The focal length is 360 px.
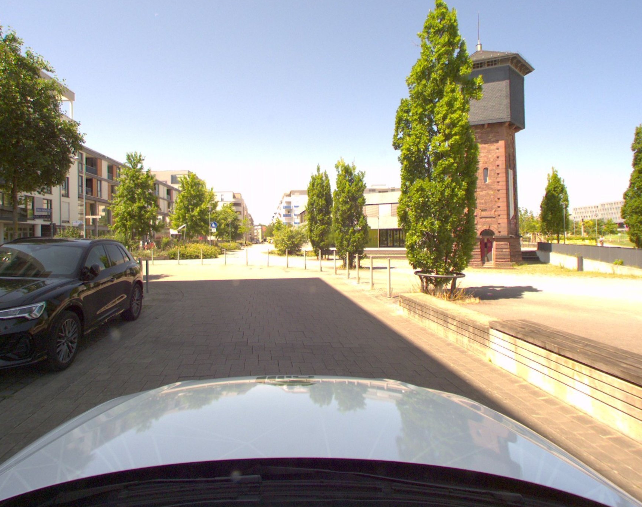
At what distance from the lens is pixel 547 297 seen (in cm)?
1015

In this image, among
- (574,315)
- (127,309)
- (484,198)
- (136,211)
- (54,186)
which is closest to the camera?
(127,309)

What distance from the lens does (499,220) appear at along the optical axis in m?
32.6

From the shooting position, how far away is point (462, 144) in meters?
9.37

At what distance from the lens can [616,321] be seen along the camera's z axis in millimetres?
7532

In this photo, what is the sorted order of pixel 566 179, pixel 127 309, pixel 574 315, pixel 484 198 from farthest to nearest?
pixel 566 179 → pixel 484 198 → pixel 574 315 → pixel 127 309

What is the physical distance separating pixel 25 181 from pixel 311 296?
10910 mm

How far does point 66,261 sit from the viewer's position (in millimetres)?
5854

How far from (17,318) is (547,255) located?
43.3m

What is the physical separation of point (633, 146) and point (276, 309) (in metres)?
22.1

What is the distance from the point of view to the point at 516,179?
112ft

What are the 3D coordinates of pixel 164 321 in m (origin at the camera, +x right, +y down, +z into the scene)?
(-3.01, 1.28, 6.62)

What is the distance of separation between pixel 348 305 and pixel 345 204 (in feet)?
33.9

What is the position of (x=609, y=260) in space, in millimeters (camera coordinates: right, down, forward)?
(15630, 349, 21921)

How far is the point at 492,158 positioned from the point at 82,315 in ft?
113

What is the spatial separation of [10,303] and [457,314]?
572 centimetres

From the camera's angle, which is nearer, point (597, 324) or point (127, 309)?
point (127, 309)

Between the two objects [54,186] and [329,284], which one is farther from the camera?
[54,186]

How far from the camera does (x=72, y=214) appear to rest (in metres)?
38.0

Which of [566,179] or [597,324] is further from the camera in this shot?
[566,179]

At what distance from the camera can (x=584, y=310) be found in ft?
28.1

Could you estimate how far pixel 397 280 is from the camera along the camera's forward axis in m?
13.3

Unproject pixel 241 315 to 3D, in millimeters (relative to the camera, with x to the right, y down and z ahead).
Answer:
(-1616, 1203, 7082)
